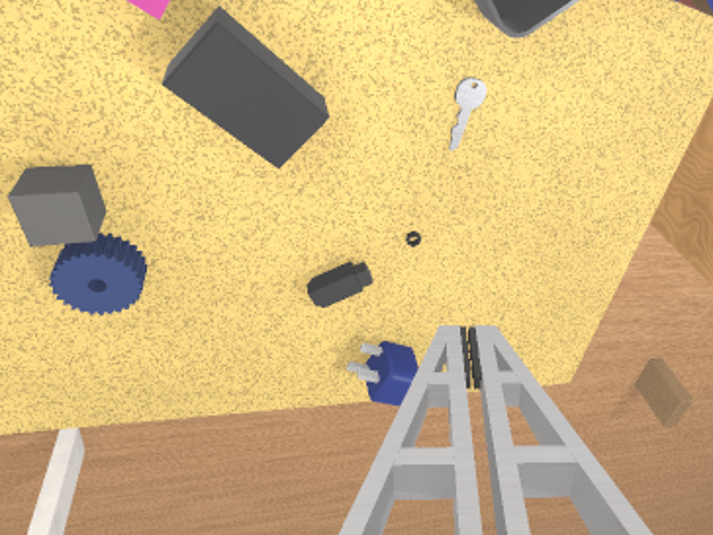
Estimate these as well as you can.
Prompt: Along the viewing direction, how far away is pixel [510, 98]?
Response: roughly 33 cm

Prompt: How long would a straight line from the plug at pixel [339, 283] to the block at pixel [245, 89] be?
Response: roughly 15 cm

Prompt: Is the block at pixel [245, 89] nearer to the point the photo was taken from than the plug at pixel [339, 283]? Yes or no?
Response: yes

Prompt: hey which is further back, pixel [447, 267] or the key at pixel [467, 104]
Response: pixel [447, 267]

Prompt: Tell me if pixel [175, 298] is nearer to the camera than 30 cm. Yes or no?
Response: no

